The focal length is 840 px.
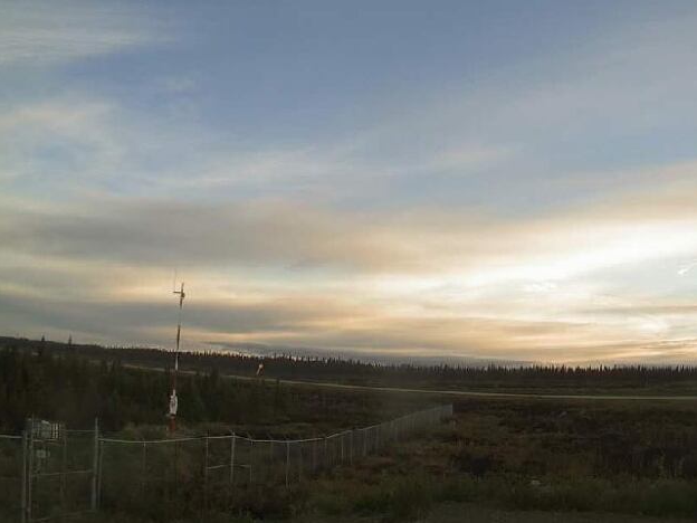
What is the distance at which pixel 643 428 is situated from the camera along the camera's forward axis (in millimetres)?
50599

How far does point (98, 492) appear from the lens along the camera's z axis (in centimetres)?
1822

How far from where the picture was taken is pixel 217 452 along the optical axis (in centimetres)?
3054

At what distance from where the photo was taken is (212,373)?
198 feet

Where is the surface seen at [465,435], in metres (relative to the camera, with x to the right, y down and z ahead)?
(6.51, 9.68, 46.48)

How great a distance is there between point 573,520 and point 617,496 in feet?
6.49

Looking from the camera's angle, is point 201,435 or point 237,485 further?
point 201,435

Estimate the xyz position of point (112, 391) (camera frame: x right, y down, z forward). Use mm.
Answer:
(-13355, 7366, 47920)

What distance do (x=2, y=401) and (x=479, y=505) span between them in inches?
1060

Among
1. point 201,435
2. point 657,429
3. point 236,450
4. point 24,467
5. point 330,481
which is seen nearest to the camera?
point 24,467

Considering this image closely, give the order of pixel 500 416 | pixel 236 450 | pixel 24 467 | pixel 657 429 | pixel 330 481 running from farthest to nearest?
pixel 500 416 > pixel 657 429 > pixel 236 450 > pixel 330 481 > pixel 24 467

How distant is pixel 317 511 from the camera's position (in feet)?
62.8

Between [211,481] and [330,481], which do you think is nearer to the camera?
[211,481]

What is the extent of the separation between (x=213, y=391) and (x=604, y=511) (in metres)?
43.1

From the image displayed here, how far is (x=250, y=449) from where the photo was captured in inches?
1005

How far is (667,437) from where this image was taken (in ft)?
143

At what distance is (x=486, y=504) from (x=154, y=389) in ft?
117

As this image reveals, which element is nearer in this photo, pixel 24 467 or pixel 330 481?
pixel 24 467

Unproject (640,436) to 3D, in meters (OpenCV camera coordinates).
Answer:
(15.72, 9.41, 44.55)

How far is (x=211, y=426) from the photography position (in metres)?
47.4

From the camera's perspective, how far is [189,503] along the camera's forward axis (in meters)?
17.6

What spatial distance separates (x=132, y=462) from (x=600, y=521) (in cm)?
1476

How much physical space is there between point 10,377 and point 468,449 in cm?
2202
